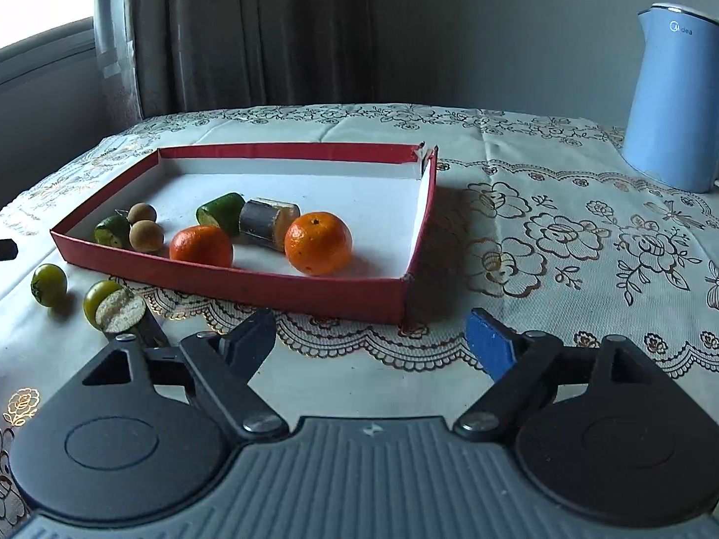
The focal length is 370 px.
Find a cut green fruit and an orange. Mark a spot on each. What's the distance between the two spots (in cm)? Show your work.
Cut green fruit: at (112, 231), depth ≈ 24.3 cm
Orange: at (318, 242), depth ≈ 21.9 cm
Difference across the image ≈ 17.5 cm
Depth difference = 24.3 − 21.9 = 2.4 cm
Total distance = √(difference across the image² + depth difference²) = √(17.5² + 2.4²) = 17.7 cm
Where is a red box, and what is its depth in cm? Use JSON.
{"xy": [368, 184], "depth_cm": 33.6}
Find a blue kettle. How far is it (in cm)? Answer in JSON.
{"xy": [676, 142], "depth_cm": 32.3}
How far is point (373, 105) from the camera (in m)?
0.584
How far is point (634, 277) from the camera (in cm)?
21.7
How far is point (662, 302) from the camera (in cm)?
19.2
